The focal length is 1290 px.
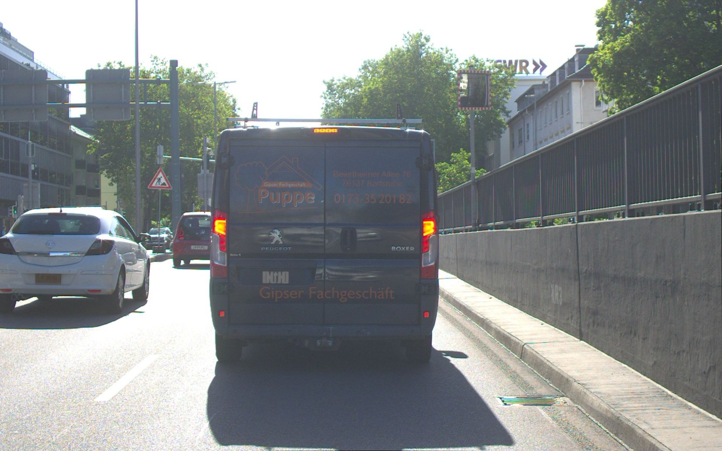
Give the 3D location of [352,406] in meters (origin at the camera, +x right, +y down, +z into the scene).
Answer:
(-0.05, 1.39, 9.68)

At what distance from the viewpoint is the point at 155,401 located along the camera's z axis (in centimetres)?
989

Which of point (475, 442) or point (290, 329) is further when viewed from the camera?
point (290, 329)

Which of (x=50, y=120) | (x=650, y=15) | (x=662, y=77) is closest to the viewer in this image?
(x=662, y=77)

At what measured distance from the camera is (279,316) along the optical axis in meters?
11.0

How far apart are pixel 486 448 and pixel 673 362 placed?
1.94m

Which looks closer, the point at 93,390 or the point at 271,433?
the point at 271,433

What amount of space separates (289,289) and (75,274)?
19.5 feet

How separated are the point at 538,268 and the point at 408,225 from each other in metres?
4.95

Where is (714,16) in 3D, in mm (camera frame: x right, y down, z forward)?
(10454, -5967, 37869)

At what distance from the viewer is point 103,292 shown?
16512mm

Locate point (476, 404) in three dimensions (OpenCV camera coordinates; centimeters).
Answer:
(90, 140, 985)

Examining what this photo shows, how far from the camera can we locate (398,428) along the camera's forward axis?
883cm

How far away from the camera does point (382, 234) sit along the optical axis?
36.2 feet

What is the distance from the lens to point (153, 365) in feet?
39.4

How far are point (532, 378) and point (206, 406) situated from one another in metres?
3.11

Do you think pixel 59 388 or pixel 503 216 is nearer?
pixel 59 388

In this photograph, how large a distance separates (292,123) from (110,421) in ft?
11.1

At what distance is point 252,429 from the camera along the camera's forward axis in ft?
28.5

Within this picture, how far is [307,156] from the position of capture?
11.1 meters

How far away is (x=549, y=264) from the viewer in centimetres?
1474

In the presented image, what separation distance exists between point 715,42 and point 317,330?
28930 mm

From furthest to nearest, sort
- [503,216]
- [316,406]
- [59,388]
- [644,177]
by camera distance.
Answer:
1. [503,216]
2. [644,177]
3. [59,388]
4. [316,406]
